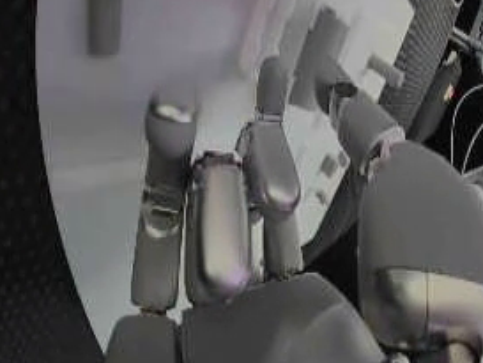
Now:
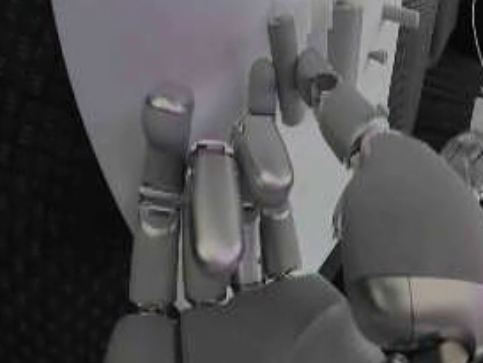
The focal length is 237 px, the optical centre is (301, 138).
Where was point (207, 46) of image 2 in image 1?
out of view
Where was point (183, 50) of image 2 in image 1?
out of view
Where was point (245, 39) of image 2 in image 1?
out of view
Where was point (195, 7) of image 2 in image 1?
out of view
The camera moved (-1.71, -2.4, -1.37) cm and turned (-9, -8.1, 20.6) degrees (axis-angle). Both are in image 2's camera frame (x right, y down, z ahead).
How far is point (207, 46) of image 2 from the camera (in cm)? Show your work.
Match in image 1: out of view, so can't triangulate
Depth by eye ~ 10.9 cm
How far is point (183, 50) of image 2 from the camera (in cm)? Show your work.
Match in image 1: out of view, so can't triangulate
Depth by eye ~ 9.9 cm
